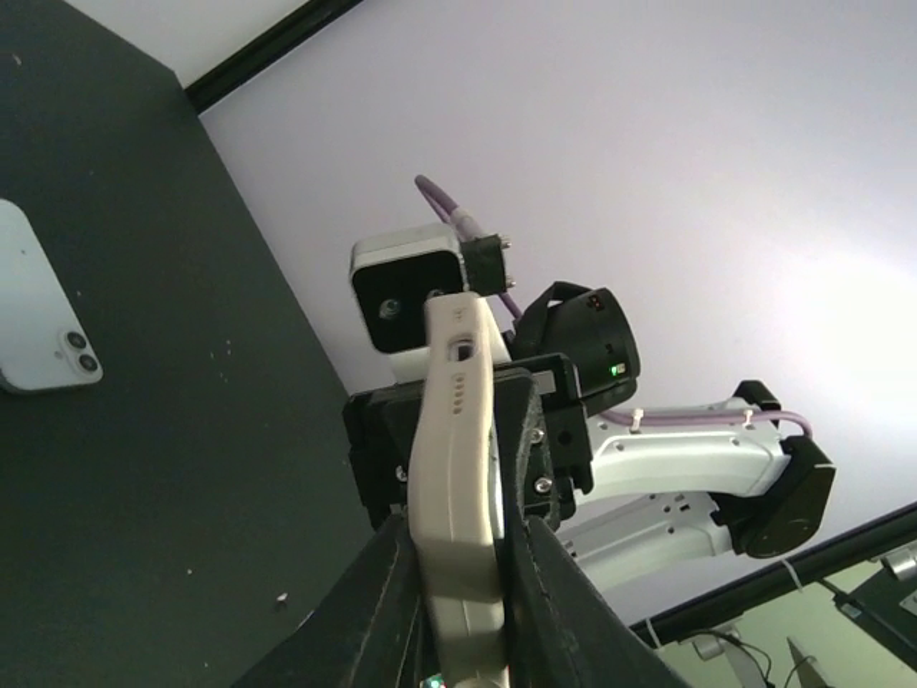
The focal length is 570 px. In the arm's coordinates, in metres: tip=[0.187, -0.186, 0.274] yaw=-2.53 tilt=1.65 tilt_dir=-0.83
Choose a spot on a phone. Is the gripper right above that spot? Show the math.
Phone: at (462, 473)
Going straight down, the gripper lands: left of the image
Gap right in the image ≈ -0.017 m, ignoring height (the point only appears right of the landing spot because of the viewpoint)
Gap up in the image ≈ -0.011 m
Image right, in the arm's axes = (cos(yaw), sin(yaw)) = (cos(-2.53), sin(-2.53)) = (-0.819, -0.574)
Image up, in the arm's axes = (-sin(yaw), cos(yaw)) = (0.574, -0.819)
Move = gap right × image right + gap up × image up = -0.017 × (-0.819, -0.574) + (-0.011) × (0.574, -0.819) = (0.008, 0.019) m
Goal = tip + move = (0.187, -0.186) + (0.008, 0.019) = (0.195, -0.167) m
Length of the move = √(0.008² + 0.019²) = 0.021 m
Lined up (within 0.02 m)? 0.021 ≥ 0.02, so no
